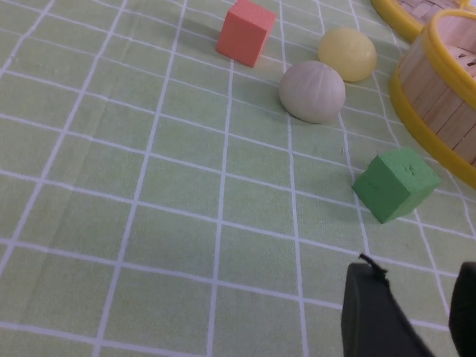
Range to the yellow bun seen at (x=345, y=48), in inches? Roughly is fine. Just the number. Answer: 15
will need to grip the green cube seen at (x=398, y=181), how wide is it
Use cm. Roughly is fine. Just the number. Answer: 5
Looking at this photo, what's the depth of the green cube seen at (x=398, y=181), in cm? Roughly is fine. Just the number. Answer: 28
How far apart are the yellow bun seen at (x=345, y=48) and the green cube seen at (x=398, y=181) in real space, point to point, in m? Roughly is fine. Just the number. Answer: 0.16
